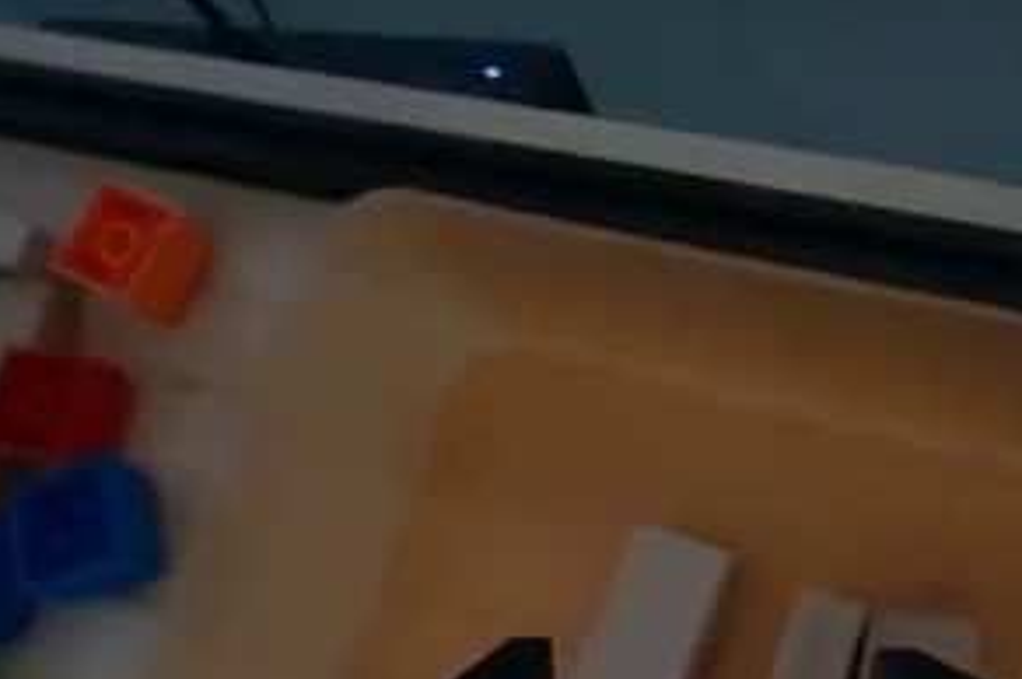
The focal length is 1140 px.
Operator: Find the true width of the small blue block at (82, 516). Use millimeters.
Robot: Just about 38 millimeters.
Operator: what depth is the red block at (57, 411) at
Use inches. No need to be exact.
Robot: Its depth is about 13 inches.
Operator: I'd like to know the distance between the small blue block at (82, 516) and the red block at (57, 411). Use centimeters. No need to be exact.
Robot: 4 centimeters
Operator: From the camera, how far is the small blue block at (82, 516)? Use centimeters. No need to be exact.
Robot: Roughly 31 centimeters.
